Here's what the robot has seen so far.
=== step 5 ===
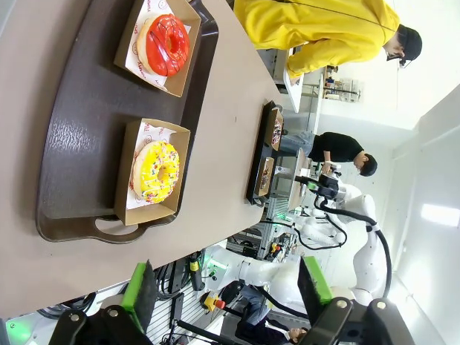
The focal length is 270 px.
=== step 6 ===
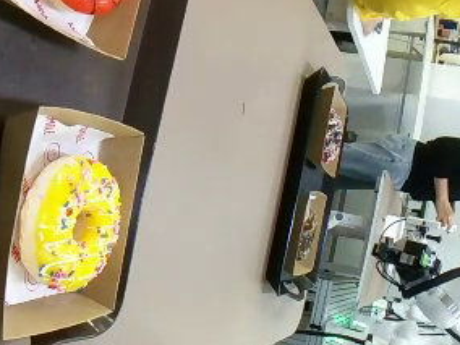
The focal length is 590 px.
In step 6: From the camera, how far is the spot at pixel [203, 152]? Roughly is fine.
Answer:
approx. 64 centimetres
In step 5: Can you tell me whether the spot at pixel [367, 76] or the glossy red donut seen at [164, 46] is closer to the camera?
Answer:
the glossy red donut seen at [164, 46]
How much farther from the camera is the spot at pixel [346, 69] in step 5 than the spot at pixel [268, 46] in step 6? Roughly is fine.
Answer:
376 centimetres
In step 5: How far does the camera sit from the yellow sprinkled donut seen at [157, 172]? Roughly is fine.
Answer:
approx. 38 centimetres
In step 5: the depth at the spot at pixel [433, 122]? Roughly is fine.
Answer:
approx. 315 centimetres
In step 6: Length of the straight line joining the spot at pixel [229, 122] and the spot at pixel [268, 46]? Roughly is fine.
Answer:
approx. 14 centimetres
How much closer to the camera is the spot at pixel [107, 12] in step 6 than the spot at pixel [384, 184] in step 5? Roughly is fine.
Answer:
404 centimetres
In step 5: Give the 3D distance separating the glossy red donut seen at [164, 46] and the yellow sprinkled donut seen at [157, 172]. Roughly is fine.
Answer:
approx. 18 centimetres
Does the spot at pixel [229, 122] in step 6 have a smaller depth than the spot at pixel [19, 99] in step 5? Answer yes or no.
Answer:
no
